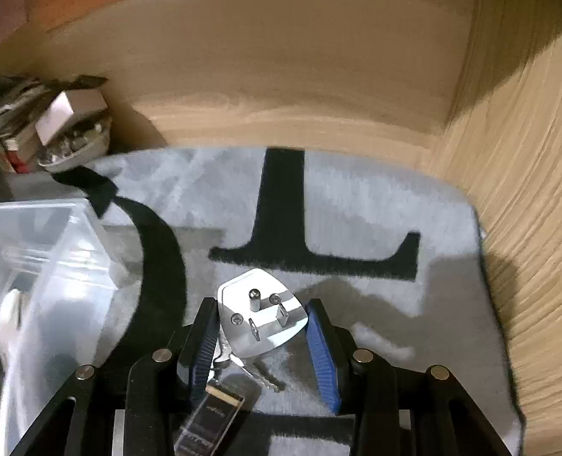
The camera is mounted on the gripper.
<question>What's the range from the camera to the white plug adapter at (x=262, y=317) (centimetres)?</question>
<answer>Roughly 10.9 cm.</answer>
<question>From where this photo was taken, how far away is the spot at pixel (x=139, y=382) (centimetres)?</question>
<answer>Roughly 5.7 cm.</answer>
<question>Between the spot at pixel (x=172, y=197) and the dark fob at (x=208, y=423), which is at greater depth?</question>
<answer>The spot at pixel (x=172, y=197).</answer>
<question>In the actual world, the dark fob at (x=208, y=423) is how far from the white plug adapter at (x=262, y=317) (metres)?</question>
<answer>Roughly 0.070 m.</answer>
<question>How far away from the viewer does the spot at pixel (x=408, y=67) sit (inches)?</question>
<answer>Roughly 8.8 in.</answer>
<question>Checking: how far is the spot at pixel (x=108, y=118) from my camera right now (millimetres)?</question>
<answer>Roughly 258 mm.</answer>
